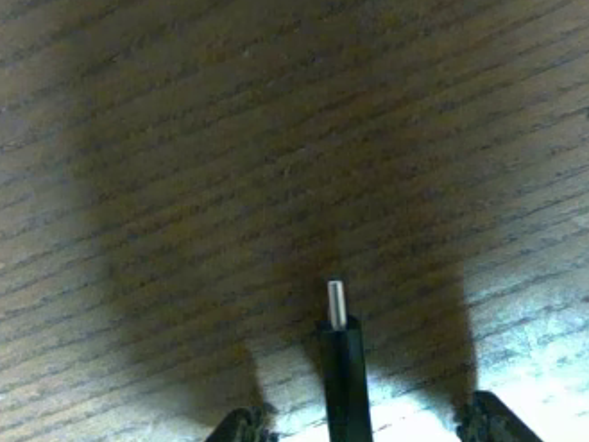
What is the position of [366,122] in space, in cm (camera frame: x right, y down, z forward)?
(1.1, -1.5, 8.6)

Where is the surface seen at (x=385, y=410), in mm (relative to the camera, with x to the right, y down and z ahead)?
(16, 33, 99)

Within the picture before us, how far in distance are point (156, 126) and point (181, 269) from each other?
2.3 cm

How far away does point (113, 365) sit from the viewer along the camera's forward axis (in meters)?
0.10

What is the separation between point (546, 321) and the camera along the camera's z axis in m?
0.09

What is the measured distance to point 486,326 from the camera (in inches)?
3.67

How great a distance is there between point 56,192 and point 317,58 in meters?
0.04

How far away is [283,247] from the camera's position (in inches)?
3.63

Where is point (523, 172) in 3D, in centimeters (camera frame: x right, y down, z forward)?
(3.5, -0.7, 8.6)

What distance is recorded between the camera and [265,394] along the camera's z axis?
100mm

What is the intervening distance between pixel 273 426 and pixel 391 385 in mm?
22

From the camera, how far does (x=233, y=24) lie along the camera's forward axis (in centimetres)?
8.4

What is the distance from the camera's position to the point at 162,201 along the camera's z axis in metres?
0.09

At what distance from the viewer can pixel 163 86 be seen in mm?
87

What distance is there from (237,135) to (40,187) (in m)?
0.03

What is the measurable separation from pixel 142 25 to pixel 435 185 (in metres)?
0.05

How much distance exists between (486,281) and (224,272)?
42 millimetres

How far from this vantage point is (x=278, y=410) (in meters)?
0.10
